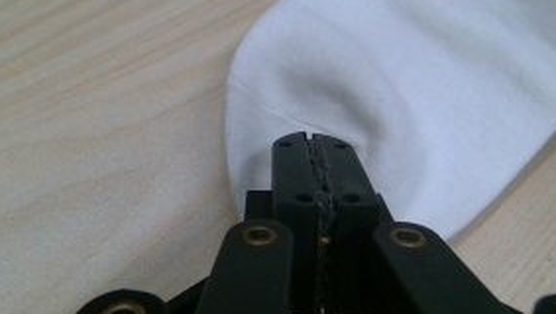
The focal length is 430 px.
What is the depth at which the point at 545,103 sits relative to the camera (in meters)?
0.130

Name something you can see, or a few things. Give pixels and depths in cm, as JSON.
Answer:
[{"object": "sock", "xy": [446, 69], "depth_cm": 13.0}]

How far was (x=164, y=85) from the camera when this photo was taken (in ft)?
0.410

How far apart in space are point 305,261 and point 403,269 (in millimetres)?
19

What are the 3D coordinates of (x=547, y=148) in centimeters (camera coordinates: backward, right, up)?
(-12.9, 8.1, 0.3)

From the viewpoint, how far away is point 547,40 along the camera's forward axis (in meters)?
0.144

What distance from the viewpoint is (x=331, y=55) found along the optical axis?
11.7 cm

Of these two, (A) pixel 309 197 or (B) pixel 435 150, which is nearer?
(A) pixel 309 197

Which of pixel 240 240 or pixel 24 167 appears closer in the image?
pixel 240 240

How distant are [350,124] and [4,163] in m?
0.090

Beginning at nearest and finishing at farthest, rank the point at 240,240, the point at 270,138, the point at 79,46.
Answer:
the point at 240,240 < the point at 270,138 < the point at 79,46

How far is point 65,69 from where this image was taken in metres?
0.123

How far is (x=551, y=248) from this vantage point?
11.9cm

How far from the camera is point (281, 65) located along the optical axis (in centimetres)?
11.6

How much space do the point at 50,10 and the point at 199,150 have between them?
0.222 ft

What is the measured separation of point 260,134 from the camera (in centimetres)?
10.7

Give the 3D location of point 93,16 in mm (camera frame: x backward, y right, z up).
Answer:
(-133, -58, 44)

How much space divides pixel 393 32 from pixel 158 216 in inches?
3.55
